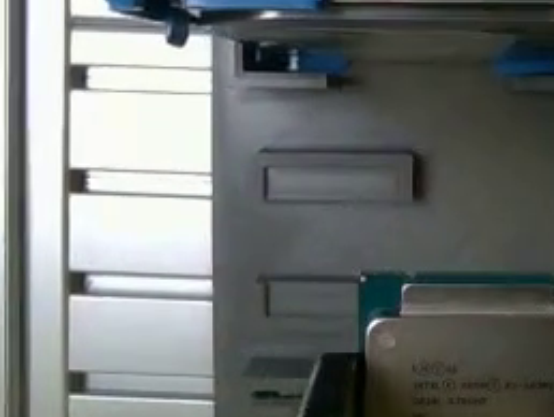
depth at the cpu at pixel (477, 411)	137 mm
camera range to the point at (271, 239)	317 mm
the point at (140, 224) camera depth	336 mm
the point at (213, 400) camera distance	337 mm
greater camera distance (the point at (22, 353), the point at (540, 207))	the point at (22, 353)
